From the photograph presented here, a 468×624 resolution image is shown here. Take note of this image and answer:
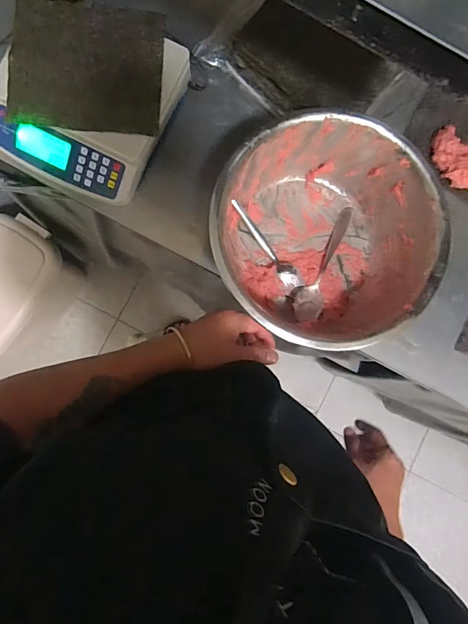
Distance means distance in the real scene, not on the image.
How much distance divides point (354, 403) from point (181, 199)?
1.118m

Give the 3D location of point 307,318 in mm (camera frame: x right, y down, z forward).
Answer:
(99, 6, 531)

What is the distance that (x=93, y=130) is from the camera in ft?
1.580

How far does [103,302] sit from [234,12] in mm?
973

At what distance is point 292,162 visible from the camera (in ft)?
1.787

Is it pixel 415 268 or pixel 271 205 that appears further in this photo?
pixel 271 205

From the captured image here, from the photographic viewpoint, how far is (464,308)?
0.611m

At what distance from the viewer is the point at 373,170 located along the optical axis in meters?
0.526

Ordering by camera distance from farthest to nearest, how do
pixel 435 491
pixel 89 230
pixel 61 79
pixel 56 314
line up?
1. pixel 435 491
2. pixel 56 314
3. pixel 89 230
4. pixel 61 79

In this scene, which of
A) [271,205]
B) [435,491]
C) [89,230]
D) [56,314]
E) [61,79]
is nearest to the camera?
[61,79]

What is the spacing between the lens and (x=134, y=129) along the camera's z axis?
489 millimetres

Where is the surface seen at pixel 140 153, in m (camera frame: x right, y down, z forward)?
(-0.127, -0.215, 0.496)

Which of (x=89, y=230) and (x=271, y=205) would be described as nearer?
(x=271, y=205)

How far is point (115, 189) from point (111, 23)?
215 millimetres

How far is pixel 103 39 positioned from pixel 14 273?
2.008 feet

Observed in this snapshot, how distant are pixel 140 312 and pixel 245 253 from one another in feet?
2.760

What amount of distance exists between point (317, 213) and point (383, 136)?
139 mm

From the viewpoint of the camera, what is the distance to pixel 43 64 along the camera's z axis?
46.2cm

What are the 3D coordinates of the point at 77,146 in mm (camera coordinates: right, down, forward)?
(-214, -228, 499)

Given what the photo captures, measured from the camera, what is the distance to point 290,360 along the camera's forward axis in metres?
1.441

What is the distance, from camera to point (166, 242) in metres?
0.545

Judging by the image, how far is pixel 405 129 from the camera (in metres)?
0.600

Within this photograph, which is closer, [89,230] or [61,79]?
[61,79]
